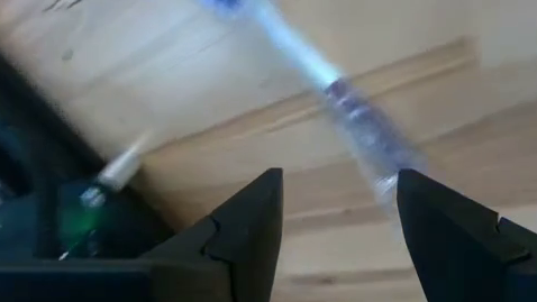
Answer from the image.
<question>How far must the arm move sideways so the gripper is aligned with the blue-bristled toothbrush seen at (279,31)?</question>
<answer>Left by 0.7 inches</answer>
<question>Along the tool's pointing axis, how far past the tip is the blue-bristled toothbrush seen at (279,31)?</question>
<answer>1.2 inches</answer>
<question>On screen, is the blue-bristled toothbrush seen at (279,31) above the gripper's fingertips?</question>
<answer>Yes</answer>
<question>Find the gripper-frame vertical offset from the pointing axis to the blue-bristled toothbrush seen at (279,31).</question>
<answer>Up by 1.7 inches</answer>
